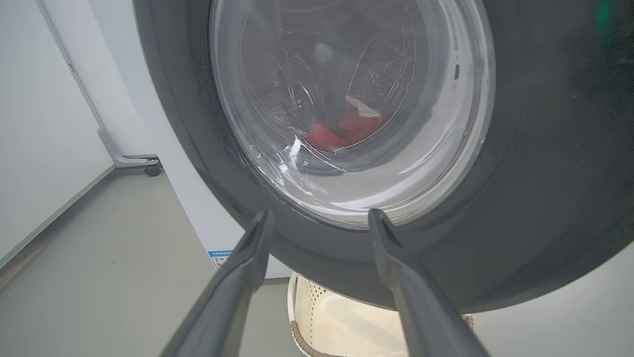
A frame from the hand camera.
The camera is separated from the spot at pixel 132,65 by 10.9 inches.
